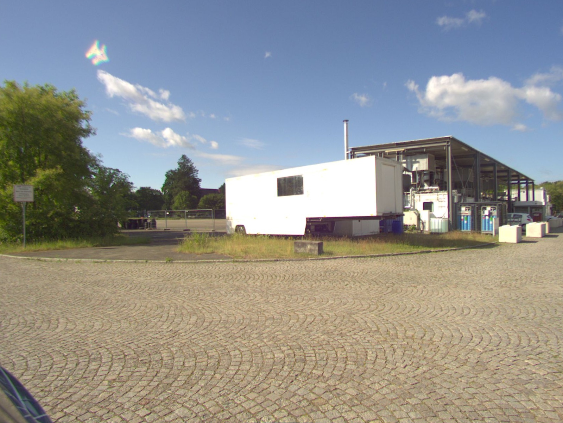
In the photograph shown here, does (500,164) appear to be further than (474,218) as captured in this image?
Yes

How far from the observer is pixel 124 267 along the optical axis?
438 inches

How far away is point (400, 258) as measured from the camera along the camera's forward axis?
12335mm

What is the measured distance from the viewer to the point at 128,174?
2078 cm

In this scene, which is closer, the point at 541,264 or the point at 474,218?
the point at 541,264

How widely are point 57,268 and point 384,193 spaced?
40.3 ft

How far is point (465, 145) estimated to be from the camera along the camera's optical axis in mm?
27988

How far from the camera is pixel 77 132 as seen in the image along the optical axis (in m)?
20.4

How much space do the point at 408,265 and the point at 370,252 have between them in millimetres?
2625

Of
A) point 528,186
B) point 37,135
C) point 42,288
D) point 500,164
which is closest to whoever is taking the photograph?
point 42,288

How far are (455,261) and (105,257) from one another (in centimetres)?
1246

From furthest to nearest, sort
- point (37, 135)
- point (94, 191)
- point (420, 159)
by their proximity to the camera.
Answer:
1. point (420, 159)
2. point (94, 191)
3. point (37, 135)

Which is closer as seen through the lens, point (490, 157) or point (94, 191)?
point (94, 191)

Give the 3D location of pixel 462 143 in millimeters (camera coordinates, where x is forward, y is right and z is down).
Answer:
(27066, 14130, -5135)

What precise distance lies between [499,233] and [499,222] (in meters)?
0.64

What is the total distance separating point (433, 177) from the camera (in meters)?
33.6

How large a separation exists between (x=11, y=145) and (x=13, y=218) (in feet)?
12.2

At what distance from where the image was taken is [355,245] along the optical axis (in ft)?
50.3

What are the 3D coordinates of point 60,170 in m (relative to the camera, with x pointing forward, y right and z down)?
(17.51, -10.82, -1.95)

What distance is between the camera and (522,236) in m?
18.5

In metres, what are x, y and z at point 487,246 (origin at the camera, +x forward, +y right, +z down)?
(16.20, 9.69, 1.60)

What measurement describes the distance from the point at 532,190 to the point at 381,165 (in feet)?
221

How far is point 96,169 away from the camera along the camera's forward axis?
20299 mm
